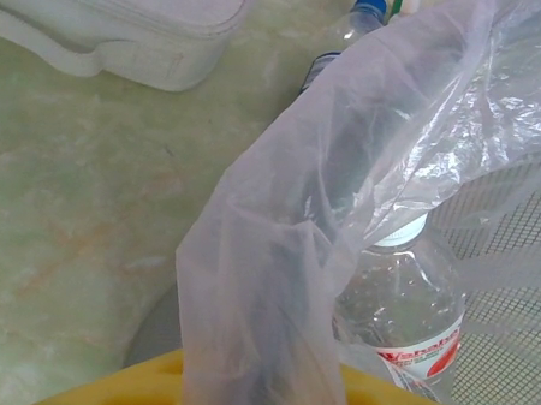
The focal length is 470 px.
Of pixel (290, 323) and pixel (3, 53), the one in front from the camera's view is pixel (290, 323).
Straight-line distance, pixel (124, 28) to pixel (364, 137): 25.1 cm.
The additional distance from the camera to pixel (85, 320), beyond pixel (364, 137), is 22.0 cm.
